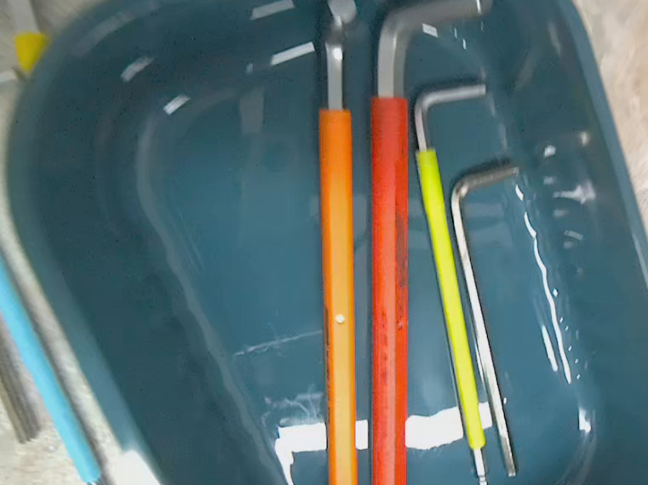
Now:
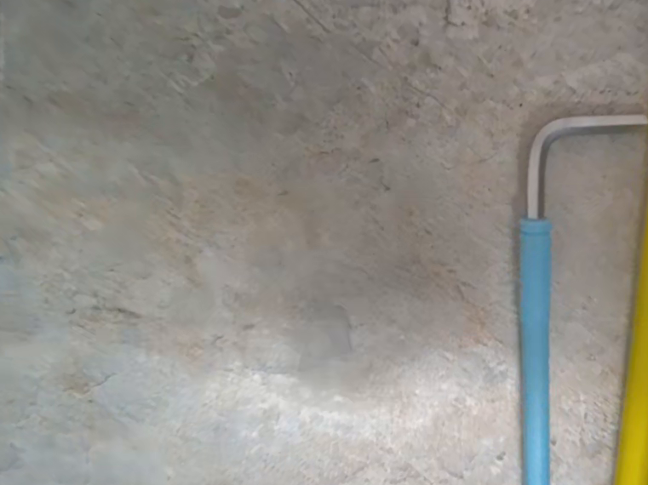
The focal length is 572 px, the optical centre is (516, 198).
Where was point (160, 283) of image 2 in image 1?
out of view
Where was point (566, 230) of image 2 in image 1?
out of view
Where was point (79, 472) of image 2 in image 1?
out of view
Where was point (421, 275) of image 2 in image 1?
out of view
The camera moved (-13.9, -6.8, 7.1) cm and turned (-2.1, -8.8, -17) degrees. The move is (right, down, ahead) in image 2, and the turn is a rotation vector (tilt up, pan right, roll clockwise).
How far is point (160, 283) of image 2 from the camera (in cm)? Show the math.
Match in image 1: out of view, so can't triangulate
Depth by eye: about 12.0 cm
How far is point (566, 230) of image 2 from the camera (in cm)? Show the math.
Match in image 1: out of view, so can't triangulate
Depth by eye: about 13.3 cm
